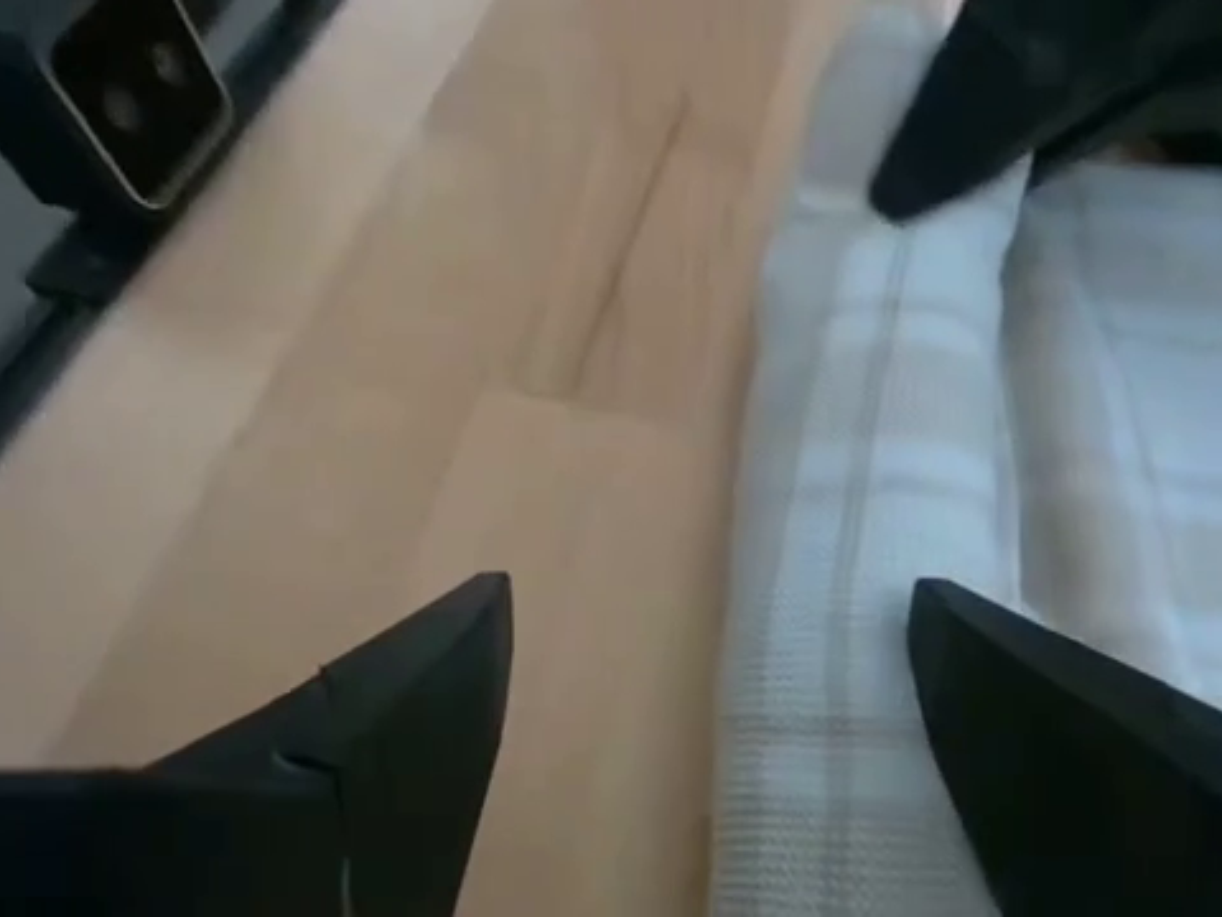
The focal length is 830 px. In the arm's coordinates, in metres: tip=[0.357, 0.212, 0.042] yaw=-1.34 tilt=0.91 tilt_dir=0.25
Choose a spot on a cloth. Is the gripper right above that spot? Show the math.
Cloth: at (1103, 385)
Where the gripper would land: (697, 709)
Gap right in the image: about 0.090 m
Gap up in the image: about 0.066 m
Image right, in the arm's axes = (cos(yaw), sin(yaw)) = (cos(-1.34), sin(-1.34)) = (0.229, -0.973)
Image up, in the arm's axes = (-sin(yaw), cos(yaw)) = (0.973, 0.229)
Move = gap right * image right + gap up * image up = 0.090 * (0.229, -0.973) + 0.066 * (0.973, 0.229) = (0.085, -0.072) m
New position = tip + move = (0.357, 0.212) + (0.085, -0.072) = (0.442, 0.140) m
Length of the move = sqrt(0.085^2 + (-0.072)^2) = 0.111 m
Lined up (within 0.02 m)? 0.111 >= 0.02, so no
